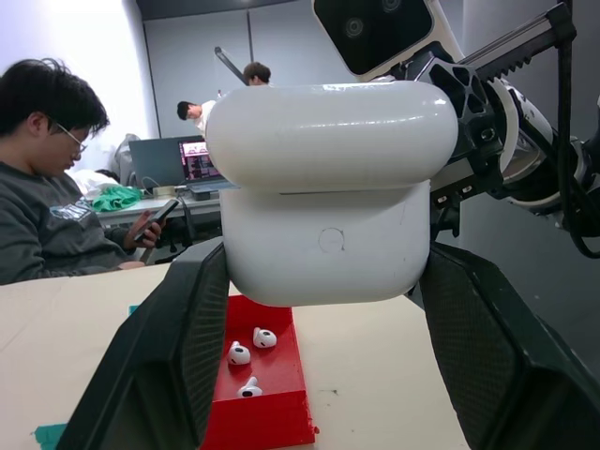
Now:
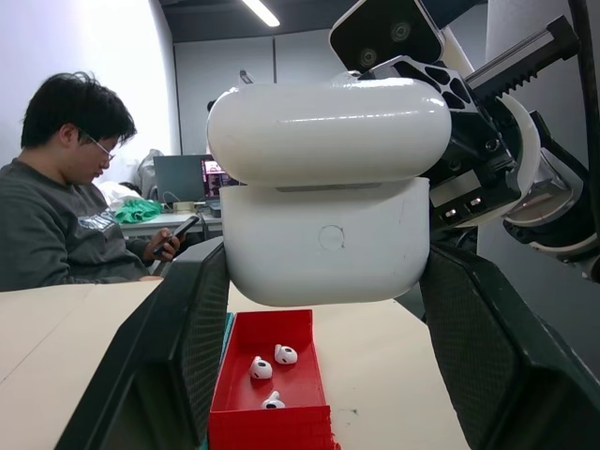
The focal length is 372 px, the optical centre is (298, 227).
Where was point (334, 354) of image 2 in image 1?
[314, 335]
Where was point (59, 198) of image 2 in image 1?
[28, 189]
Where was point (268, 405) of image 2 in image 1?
[245, 392]
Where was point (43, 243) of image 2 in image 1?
[14, 237]
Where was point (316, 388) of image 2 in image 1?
[295, 371]
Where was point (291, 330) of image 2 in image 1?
[269, 313]
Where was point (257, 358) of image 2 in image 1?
[235, 343]
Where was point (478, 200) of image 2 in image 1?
moved
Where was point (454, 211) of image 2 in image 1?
moved
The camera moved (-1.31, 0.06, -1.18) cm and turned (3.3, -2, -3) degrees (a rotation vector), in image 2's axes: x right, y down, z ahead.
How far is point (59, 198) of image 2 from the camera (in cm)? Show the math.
Match in image 1: (28, 189)
Lens distortion: small
With the camera's turn undone = (28, 189) rotated by (-3.3, 2, 3) degrees = (50, 198)
Parallax in x = 50 - 59 = -9 px, too small to triangulate
Depth: about 84.0 cm
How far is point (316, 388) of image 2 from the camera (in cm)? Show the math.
Match in image 1: (295, 371)
Lens distortion: small
With the camera's turn undone = (295, 371) rotated by (-3.3, 2, 3) degrees = (300, 396)
Parallax in x = 300 - 316 = -16 px
Pixels from centre = 300 - 298 = 2 px
Depth = (focal length * move right - pixels from centre * move ahead) / parallax = (372 * (-1.31) - 2 * (-1.18)) / (-16) = (-487.32 - (-2.36)) / (-16) = -484.96 / (-16) = 30.3 cm
